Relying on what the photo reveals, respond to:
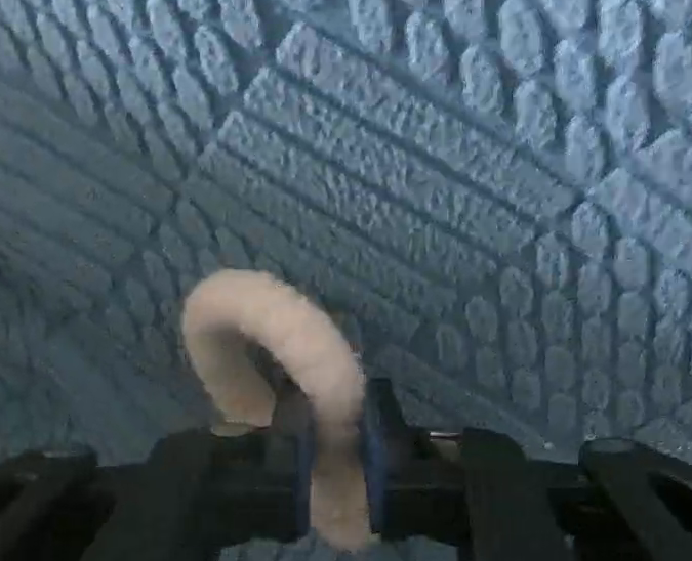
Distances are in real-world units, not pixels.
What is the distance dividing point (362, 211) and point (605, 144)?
43 mm

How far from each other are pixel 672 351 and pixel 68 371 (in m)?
0.149

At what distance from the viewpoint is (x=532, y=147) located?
10.6 cm

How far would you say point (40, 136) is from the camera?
0.143 m

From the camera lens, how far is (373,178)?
121 mm

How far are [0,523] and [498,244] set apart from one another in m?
0.084

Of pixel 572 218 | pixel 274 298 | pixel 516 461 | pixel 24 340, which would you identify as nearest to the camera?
pixel 516 461

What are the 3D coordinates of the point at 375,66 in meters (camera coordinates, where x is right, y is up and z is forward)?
(0.004, 0.031, 0.106)

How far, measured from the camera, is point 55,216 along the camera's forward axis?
0.520ft

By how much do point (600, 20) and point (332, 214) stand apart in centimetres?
5.8

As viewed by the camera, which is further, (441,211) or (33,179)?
(33,179)

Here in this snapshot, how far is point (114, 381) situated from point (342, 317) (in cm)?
7.7

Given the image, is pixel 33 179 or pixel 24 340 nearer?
pixel 33 179

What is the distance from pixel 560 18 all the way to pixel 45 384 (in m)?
0.170

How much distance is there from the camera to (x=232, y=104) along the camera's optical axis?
0.398 feet

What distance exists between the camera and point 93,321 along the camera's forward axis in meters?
0.180

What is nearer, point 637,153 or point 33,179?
point 637,153

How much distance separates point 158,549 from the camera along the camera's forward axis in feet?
0.224

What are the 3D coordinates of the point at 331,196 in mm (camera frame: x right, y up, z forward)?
(-2, 14, 127)

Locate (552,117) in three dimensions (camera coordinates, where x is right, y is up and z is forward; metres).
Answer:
(0.028, 0.022, 0.100)

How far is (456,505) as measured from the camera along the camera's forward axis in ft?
0.298

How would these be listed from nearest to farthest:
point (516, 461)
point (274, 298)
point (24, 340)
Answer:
1. point (516, 461)
2. point (274, 298)
3. point (24, 340)

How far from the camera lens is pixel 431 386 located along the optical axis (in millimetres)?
153
